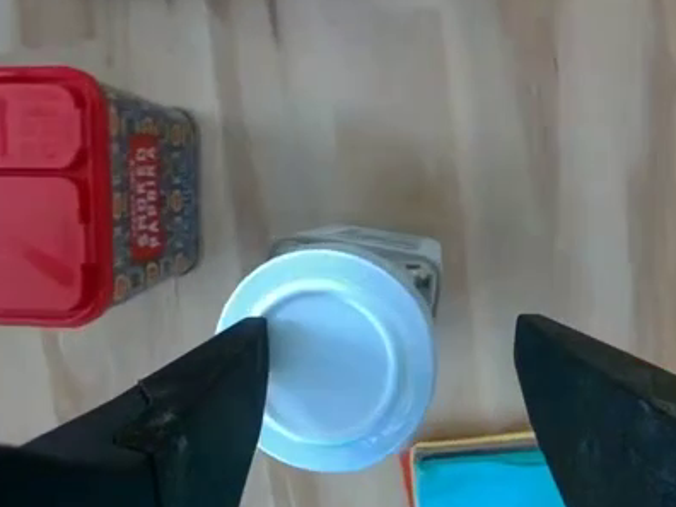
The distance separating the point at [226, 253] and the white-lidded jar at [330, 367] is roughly 4.8 inches.
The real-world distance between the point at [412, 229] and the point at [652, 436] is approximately 5.8 inches.
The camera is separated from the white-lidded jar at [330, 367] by 4.2 inches.
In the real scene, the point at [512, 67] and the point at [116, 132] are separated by 5.5 inches, point to point.
